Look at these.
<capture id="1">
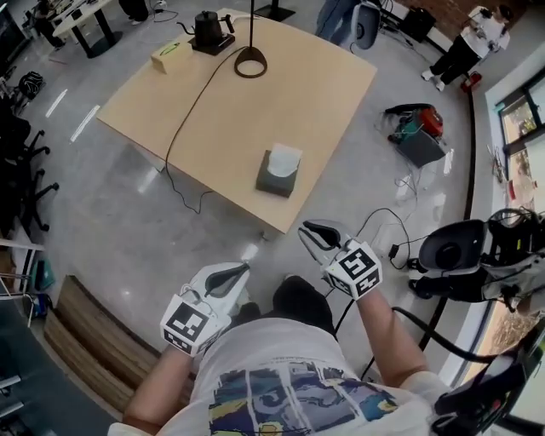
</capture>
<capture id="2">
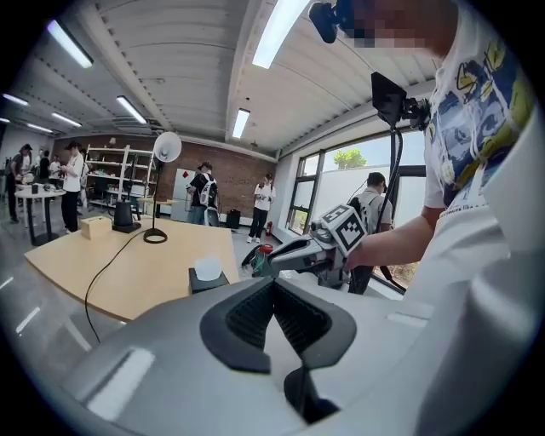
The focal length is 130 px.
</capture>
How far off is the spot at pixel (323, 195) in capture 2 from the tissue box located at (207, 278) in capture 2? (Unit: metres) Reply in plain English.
Just about 2.77 metres.
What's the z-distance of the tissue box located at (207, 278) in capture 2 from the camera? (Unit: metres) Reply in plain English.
Roughly 0.35 metres.
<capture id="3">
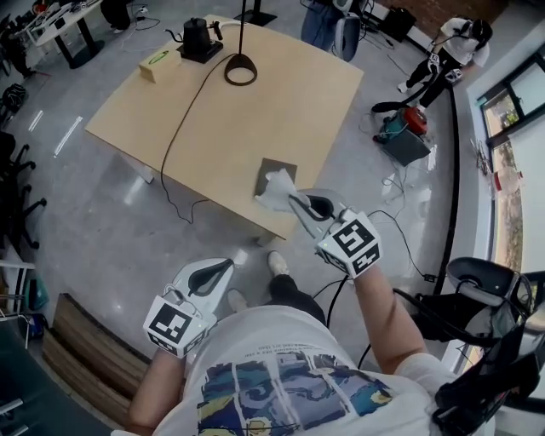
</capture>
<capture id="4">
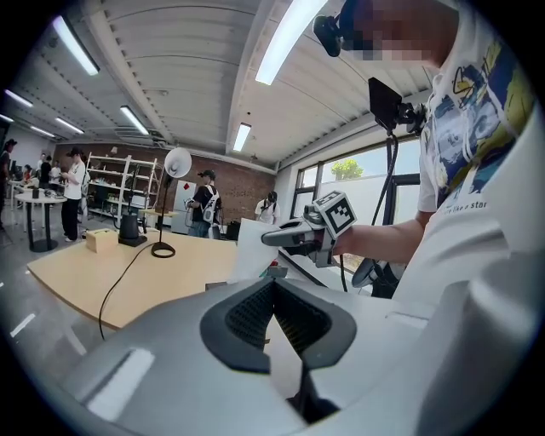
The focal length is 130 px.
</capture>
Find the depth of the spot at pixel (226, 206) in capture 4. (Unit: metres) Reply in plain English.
Close to 4.14 metres.
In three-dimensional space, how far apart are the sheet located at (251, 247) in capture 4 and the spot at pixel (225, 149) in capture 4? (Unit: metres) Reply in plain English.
Around 4.48 metres, point to point.
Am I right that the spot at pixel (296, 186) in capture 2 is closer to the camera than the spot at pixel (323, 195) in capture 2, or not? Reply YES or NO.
NO.
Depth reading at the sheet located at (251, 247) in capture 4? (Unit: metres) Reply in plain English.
Somewhere near 0.26 metres.
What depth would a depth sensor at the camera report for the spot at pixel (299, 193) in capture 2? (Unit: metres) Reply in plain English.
Around 3.53 metres.
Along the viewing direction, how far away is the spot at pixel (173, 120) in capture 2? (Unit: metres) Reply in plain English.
2.51 metres.
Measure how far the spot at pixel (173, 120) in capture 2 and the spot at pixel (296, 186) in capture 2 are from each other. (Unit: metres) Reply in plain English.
Estimated: 4.04 metres.
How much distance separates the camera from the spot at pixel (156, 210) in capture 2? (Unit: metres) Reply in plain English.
1.97 metres from the camera.
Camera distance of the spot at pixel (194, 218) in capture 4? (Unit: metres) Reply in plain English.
Its depth is about 1.73 metres.
